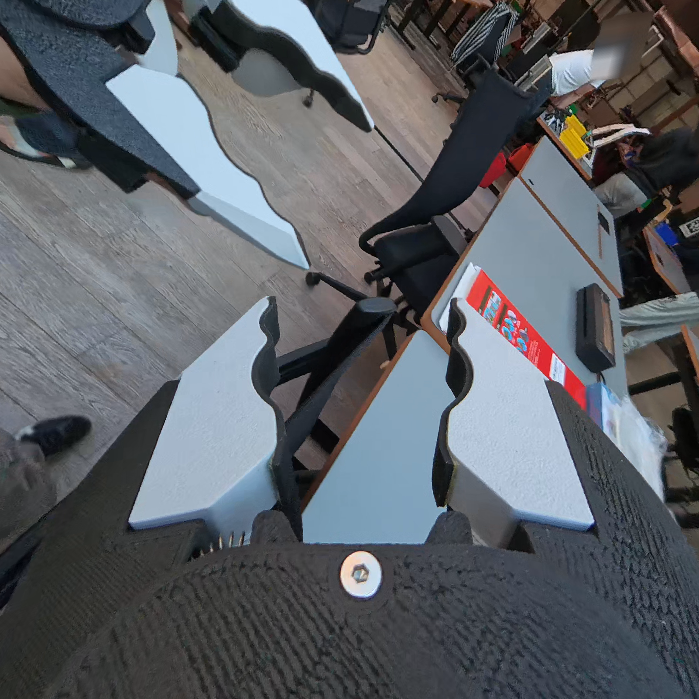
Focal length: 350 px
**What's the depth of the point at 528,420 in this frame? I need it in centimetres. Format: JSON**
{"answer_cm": 7.9}

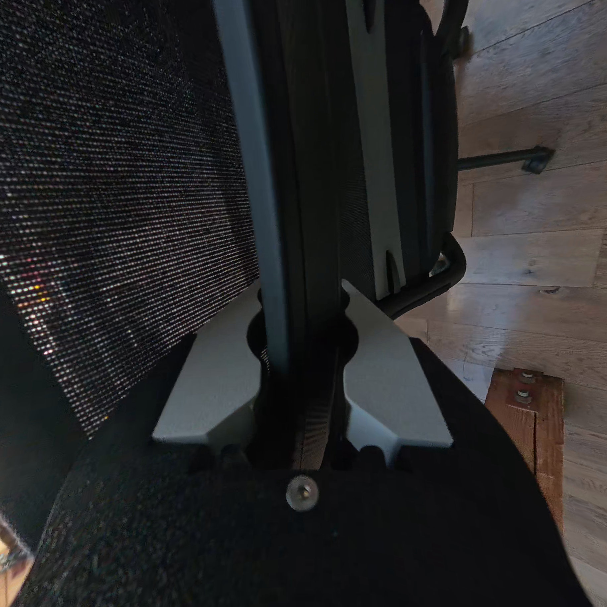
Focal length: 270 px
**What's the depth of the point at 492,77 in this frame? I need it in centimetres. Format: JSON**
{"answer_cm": 75.7}

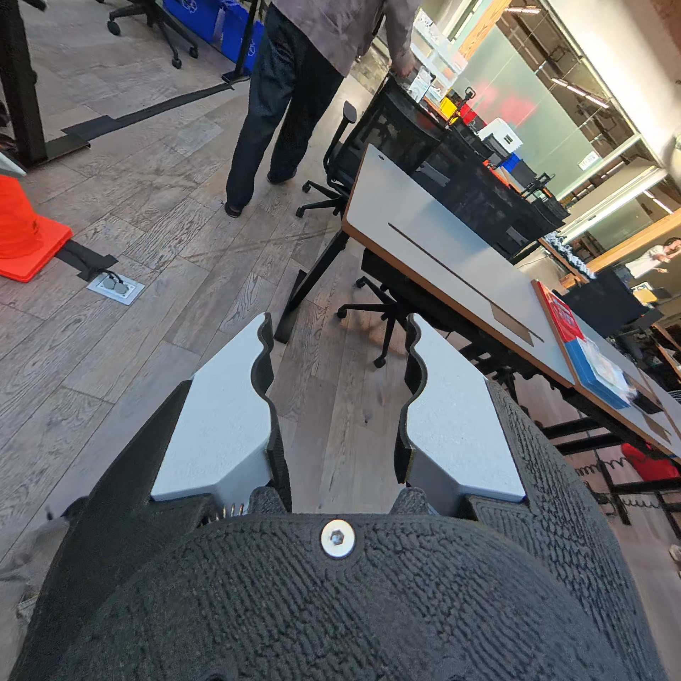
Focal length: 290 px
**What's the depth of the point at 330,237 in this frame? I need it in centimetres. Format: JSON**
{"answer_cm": 225.3}

